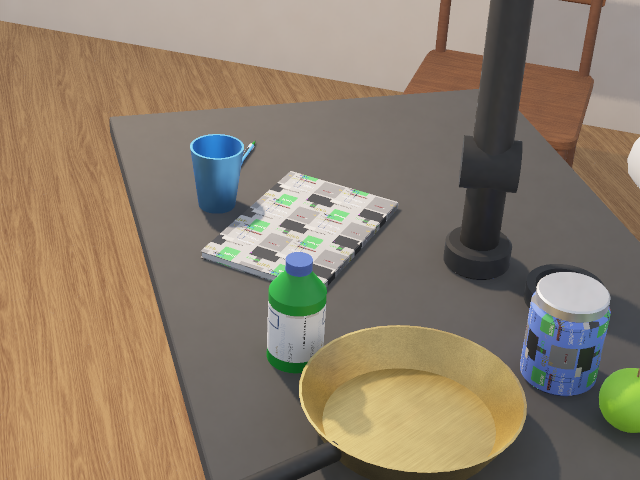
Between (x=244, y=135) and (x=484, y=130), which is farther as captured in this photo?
(x=244, y=135)

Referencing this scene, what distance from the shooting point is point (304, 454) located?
1158 millimetres

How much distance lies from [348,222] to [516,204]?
25.6 cm

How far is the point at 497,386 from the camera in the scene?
1.302m

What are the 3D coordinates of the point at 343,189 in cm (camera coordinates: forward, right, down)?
(168.2, 3.3, -7.1)

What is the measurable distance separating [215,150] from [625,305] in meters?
0.584

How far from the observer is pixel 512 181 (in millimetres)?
1450

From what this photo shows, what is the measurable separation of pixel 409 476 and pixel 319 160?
706 mm

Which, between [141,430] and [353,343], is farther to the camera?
[141,430]

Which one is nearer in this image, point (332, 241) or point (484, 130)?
point (484, 130)

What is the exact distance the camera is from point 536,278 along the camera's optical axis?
1.494 m

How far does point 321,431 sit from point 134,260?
75.07 inches

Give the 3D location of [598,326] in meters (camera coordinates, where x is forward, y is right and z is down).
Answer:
(1.283, 0.300, 0.093)

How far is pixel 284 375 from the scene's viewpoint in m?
1.340

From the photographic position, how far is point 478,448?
1248 millimetres

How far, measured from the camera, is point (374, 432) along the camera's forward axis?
126.1 centimetres

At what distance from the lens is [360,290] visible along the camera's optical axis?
4.889 ft

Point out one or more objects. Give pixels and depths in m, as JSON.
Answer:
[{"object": "cup", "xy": [216, 171], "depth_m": 1.584}, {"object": "pan", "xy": [405, 406], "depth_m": 1.299}]
